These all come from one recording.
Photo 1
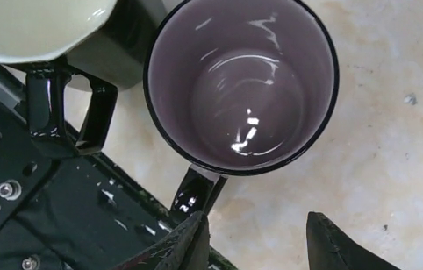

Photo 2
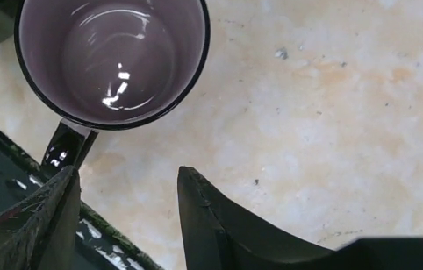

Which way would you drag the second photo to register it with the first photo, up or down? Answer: Down
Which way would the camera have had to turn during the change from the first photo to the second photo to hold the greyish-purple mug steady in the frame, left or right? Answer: Left
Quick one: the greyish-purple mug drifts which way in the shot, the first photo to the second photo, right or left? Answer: Left
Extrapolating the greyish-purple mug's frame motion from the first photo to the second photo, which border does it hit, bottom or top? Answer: Top
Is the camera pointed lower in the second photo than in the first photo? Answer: Yes
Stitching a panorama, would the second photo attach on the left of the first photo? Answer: No
